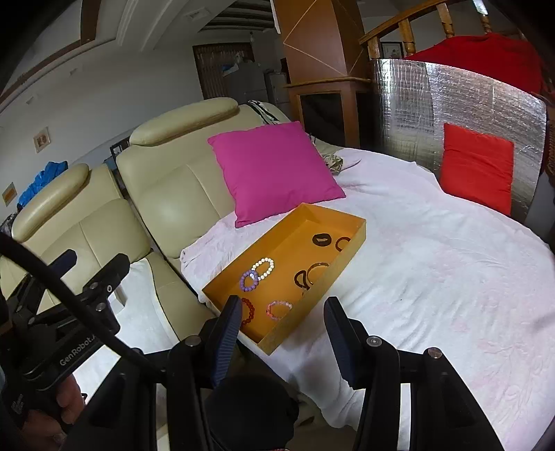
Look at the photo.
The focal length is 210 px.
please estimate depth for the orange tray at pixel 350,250 18.0 inches
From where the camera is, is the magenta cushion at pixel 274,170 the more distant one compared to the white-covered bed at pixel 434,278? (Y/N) Y
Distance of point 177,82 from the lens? 114.9 inches
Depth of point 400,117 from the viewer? 34.8 inches
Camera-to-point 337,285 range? 17.2 inches
